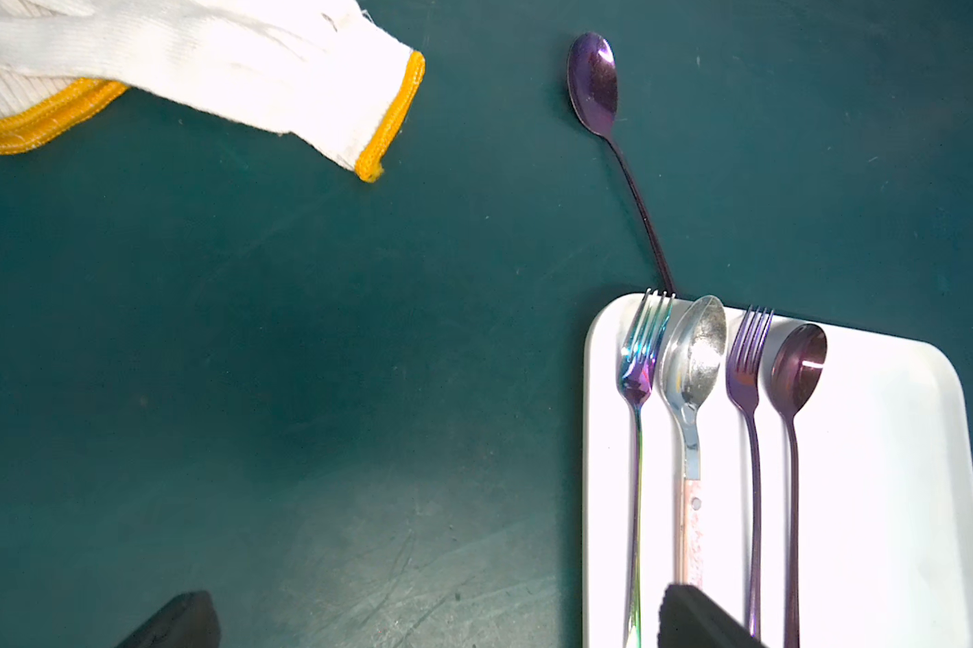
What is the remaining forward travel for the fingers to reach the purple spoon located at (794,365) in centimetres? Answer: 17.3
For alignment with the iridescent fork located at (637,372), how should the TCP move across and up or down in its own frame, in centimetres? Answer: right by 10.9, down by 5.3
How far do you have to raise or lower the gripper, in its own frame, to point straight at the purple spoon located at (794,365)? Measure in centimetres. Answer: down by 6.2
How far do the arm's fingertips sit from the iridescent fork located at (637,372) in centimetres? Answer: 19.5
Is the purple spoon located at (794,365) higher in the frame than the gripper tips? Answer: yes
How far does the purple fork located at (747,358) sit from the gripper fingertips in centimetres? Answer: 26.5
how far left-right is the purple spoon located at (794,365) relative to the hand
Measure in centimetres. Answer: right by 21.3
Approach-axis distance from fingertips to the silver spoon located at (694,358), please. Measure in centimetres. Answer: 15.4
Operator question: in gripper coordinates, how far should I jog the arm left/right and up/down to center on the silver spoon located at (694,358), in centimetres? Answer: right by 13.9, down by 4.5
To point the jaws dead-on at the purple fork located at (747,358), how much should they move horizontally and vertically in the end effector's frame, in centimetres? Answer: right by 18.7, down by 6.0
